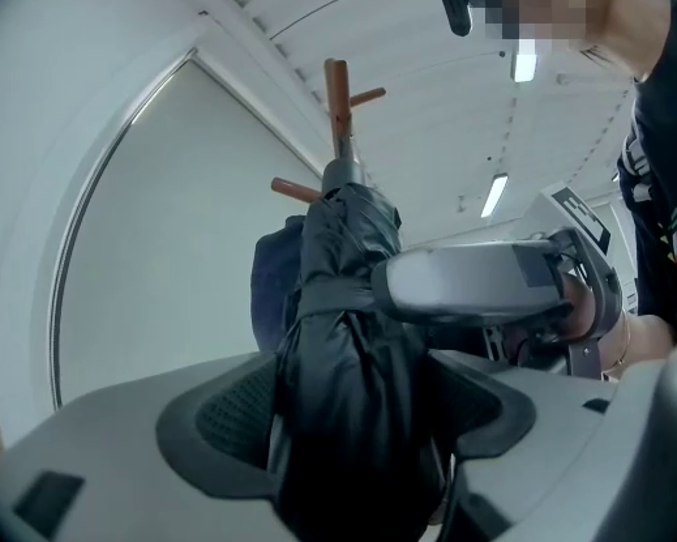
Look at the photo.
Does pixel (471, 169) appear closer to the camera than pixel (222, 247) in this picture? Write 1 for yes and 0 for no.
0

depth of pixel (510, 161)
In metres, please. Digits only.
1.89

Distance, pixel (510, 161) to pixel (471, 169) in metres? Digits only.
0.62

Which one is less deep in the scene, pixel (462, 154) or pixel (320, 112)?
pixel (320, 112)

Work out how far pixel (320, 112) is from pixel (462, 154). In metres, please. Digits only.
1.78

Let me know the depth of pixel (277, 105). In metres, please. Digits only.
1.16

